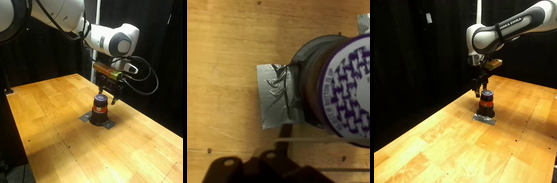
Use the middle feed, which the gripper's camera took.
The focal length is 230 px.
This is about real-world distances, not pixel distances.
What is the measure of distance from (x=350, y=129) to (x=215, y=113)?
0.178 metres

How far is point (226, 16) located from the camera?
25.9cm

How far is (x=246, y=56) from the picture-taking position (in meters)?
0.262

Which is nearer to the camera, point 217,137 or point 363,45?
point 363,45

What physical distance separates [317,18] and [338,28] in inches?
0.99

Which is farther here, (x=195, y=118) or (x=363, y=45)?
(x=195, y=118)

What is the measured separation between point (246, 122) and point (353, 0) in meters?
0.179

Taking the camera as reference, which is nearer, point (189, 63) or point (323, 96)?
point (323, 96)

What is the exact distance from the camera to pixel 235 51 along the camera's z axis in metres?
0.262

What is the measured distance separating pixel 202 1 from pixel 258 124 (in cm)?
14.2

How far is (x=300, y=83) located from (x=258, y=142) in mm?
84

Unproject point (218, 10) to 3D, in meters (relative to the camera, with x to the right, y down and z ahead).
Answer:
(-0.062, -0.084, 0.259)

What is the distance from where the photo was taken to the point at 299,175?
90mm

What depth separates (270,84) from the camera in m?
0.262

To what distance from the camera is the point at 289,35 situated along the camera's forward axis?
257 mm

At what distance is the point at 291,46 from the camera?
25.8 centimetres

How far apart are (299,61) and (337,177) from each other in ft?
0.467

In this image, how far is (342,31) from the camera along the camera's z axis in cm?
25.3

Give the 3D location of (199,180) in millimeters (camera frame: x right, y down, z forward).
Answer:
(-89, 102, 280)

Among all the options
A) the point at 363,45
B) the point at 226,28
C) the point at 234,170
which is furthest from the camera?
the point at 226,28

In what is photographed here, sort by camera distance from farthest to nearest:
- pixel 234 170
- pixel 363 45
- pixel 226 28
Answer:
pixel 226 28, pixel 363 45, pixel 234 170

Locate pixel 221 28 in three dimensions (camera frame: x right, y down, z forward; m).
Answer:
(-0.059, -0.067, 0.261)

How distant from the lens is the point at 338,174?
26.7cm
